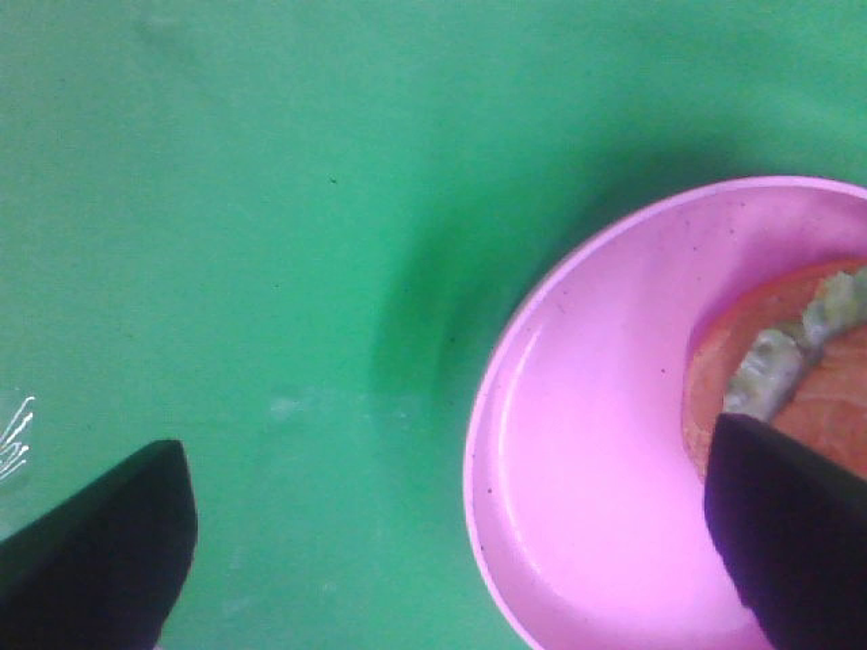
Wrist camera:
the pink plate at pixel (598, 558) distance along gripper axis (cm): 11.0
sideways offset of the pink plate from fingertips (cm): right: 6.6
